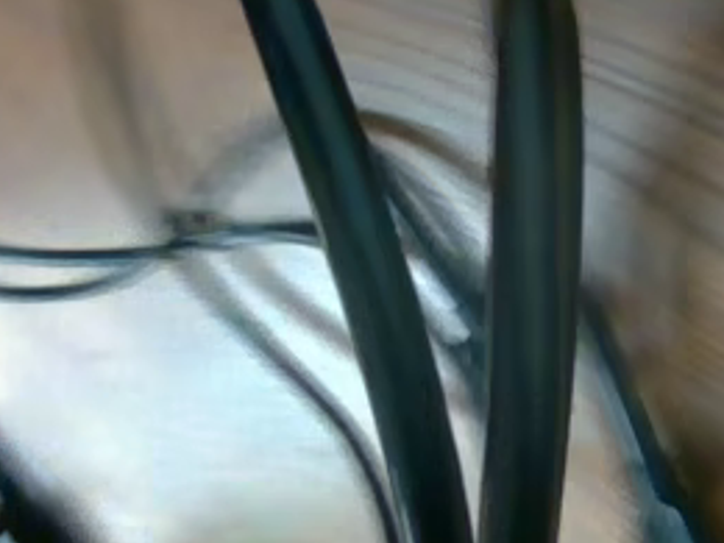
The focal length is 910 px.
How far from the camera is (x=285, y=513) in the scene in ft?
1.07

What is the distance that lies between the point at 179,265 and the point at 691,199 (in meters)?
0.21

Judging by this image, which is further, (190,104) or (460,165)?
(190,104)

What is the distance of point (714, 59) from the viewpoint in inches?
6.61

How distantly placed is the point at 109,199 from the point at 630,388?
24.5 cm

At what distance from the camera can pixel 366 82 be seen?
24.5cm

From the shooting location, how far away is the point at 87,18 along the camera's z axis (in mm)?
357

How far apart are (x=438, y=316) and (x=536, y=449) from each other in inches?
6.34

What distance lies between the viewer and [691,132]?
0.571 ft

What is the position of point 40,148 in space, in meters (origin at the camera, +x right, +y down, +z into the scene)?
(-0.135, -0.051, 0.418)

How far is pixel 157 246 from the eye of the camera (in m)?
0.35

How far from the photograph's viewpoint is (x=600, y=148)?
192 mm

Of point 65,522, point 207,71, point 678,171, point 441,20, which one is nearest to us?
point 678,171

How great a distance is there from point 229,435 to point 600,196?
0.20 metres

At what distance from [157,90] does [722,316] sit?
0.723 ft

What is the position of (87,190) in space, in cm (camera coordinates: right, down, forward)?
(-10.8, -3.1, 39.1)

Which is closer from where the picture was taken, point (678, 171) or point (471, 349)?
point (678, 171)

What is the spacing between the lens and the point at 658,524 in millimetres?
190

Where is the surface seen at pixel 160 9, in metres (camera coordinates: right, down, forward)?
(-0.064, -0.085, 0.318)

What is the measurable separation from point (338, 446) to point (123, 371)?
0.15 meters

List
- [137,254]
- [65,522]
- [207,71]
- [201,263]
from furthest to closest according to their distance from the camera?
[65,522] > [137,254] > [201,263] > [207,71]

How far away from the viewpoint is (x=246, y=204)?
0.30m

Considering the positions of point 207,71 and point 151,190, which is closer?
point 207,71
